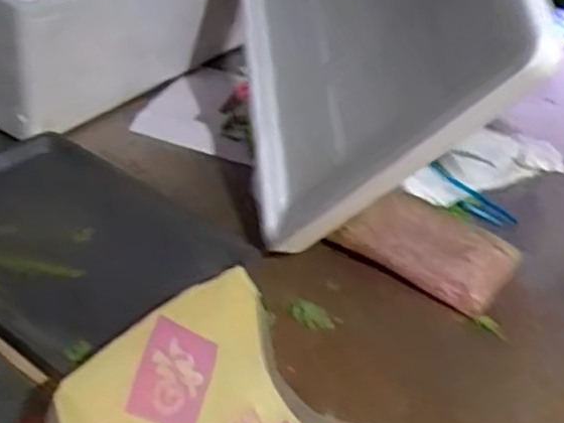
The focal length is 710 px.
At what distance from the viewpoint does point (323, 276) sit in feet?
3.008

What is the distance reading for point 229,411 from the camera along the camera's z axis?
0.679 meters

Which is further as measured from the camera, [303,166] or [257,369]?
[303,166]

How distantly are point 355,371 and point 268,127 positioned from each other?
0.435m

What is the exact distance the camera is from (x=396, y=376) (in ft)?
2.626

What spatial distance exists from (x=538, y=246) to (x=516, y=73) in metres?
0.505

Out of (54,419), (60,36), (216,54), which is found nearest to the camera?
(54,419)

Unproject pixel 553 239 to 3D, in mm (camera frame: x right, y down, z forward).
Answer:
(399, 40, 1083)

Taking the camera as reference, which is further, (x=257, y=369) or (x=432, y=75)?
(x=432, y=75)

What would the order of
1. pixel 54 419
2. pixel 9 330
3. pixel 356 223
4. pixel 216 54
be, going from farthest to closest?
pixel 216 54 → pixel 356 223 → pixel 9 330 → pixel 54 419

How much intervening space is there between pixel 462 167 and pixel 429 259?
0.337m

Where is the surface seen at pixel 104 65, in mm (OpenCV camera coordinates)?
(-306, -251, 1197)

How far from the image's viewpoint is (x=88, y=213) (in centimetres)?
77.7

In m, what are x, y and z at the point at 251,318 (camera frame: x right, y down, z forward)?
(-0.031, 0.107, 0.715)

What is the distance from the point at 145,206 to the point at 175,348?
20.3cm

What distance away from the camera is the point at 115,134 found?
1159 mm

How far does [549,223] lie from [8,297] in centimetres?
81.1

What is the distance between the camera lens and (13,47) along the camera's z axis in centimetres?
110.1

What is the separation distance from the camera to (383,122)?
1.002m

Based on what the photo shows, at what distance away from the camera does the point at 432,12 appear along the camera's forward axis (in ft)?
2.818

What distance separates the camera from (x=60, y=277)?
68.7cm

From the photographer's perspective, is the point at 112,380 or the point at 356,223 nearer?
the point at 112,380

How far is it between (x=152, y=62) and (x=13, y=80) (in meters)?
0.282
